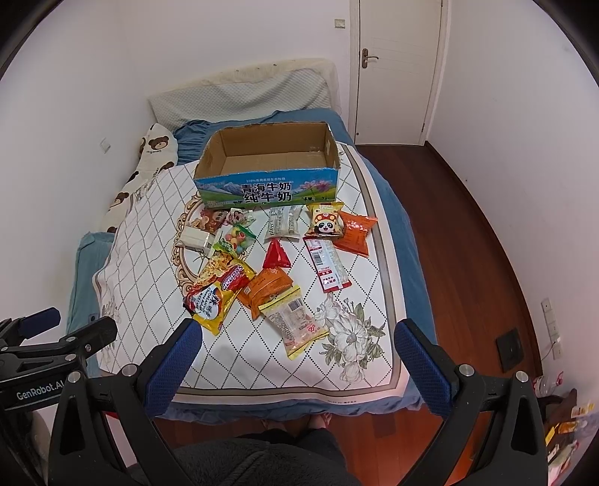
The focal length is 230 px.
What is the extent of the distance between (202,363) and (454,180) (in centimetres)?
227.3

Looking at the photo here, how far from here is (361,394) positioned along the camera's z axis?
295mm

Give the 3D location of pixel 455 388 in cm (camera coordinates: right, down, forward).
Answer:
(6.0, 5.2, 6.0)

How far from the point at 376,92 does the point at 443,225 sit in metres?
1.256

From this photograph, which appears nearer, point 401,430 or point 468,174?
point 401,430

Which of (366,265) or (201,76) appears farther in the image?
(201,76)

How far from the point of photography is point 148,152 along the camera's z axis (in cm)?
121.9

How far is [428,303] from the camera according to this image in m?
0.327

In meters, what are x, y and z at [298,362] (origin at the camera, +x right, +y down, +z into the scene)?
(0.003, 0.147, 0.284)

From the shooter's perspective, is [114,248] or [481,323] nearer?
[114,248]

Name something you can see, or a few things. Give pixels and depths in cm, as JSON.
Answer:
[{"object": "milk box", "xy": [268, 193], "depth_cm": 38.0}]

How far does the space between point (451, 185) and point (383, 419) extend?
1.888 m

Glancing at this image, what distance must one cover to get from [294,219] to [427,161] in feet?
6.886

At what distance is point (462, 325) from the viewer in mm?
997

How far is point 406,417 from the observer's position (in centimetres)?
63.3

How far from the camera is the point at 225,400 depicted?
29.8 cm

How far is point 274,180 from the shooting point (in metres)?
0.355

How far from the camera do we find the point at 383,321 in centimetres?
30.7
